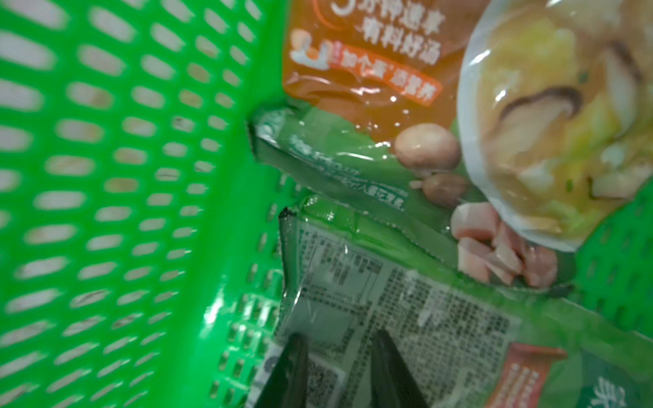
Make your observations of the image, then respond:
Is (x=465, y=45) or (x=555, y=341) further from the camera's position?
(x=555, y=341)

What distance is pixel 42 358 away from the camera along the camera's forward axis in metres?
0.07

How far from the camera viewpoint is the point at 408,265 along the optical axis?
9.2cm

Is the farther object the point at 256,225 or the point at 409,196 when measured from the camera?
the point at 256,225

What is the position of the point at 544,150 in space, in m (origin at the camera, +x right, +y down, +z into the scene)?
(0.059, -0.014, 0.075)

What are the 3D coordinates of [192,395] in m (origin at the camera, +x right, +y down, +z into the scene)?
(-0.052, 0.070, 0.121)

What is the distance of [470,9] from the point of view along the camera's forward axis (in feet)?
0.22

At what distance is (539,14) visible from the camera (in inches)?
2.54

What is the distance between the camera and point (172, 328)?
11.1 cm

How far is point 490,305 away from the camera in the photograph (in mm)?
91

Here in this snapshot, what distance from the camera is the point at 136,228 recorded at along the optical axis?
84mm

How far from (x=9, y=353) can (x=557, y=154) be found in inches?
5.47

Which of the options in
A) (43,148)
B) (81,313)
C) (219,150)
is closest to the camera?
(43,148)

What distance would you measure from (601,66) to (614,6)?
0.01 metres

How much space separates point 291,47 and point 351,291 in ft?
0.23

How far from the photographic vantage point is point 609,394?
0.09 metres

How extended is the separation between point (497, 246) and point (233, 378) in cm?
10.8
